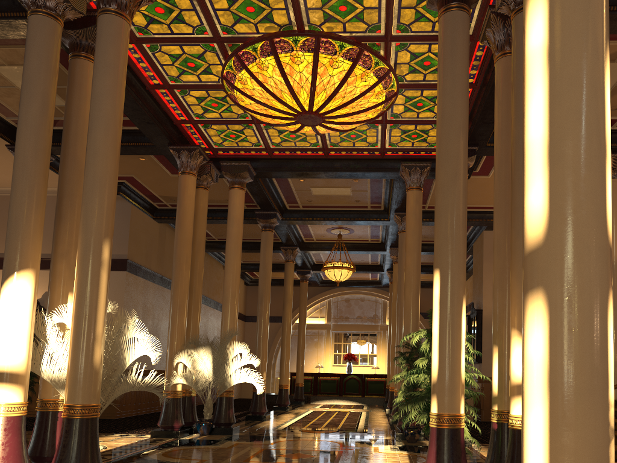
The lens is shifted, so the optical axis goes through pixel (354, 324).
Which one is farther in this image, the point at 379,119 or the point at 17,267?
the point at 379,119

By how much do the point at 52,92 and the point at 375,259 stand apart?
16.7 meters

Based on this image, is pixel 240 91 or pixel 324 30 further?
pixel 240 91

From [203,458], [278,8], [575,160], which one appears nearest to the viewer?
[575,160]

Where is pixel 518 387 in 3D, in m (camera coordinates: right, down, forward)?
(1.75, 0.64, 5.41)

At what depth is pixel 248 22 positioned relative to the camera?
7.34 m

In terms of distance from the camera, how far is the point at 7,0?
691 centimetres

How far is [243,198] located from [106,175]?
592 cm

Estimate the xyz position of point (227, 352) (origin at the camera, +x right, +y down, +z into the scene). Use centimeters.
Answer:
(-261, 59, 1121)

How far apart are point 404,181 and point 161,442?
7788 millimetres

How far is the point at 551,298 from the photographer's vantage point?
2063mm

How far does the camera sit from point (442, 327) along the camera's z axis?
18.0ft

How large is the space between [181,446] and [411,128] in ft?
24.2

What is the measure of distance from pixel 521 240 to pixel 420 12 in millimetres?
3773

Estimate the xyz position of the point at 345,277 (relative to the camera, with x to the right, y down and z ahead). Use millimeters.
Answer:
(-163, -1582, 17537)

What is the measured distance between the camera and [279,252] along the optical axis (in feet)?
65.3

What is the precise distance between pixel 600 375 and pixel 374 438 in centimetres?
912

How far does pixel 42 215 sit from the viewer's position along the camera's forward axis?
19.6 feet

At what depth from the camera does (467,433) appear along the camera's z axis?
5.88 metres

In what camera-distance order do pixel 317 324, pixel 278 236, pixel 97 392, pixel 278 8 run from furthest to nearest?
pixel 317 324
pixel 278 236
pixel 278 8
pixel 97 392

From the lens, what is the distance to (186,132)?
422 inches

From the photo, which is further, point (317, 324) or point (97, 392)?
point (317, 324)

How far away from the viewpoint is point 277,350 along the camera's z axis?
89.8 ft
